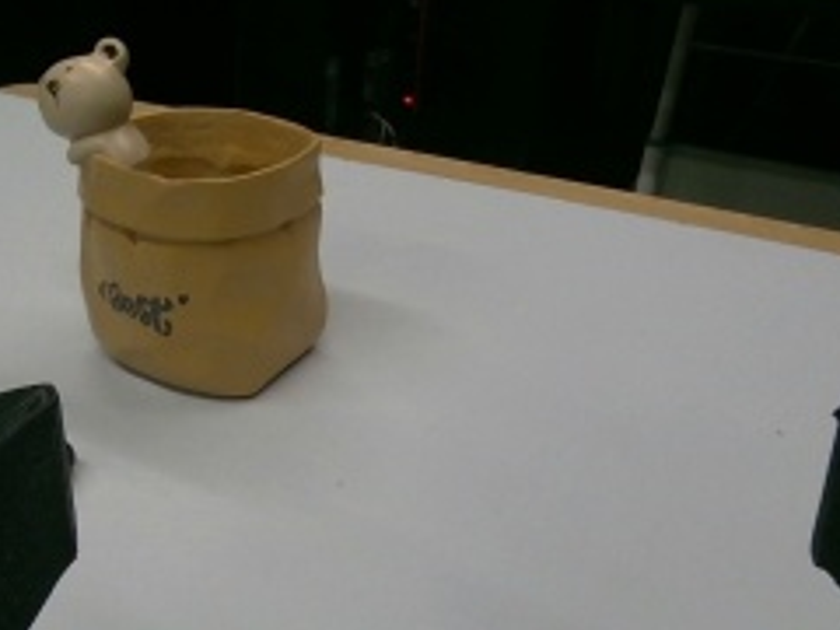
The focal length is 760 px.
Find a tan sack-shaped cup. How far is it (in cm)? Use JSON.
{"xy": [204, 260], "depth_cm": 22.6}
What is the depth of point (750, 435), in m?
0.246
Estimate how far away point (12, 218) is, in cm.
38.3
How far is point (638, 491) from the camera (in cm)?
22.3
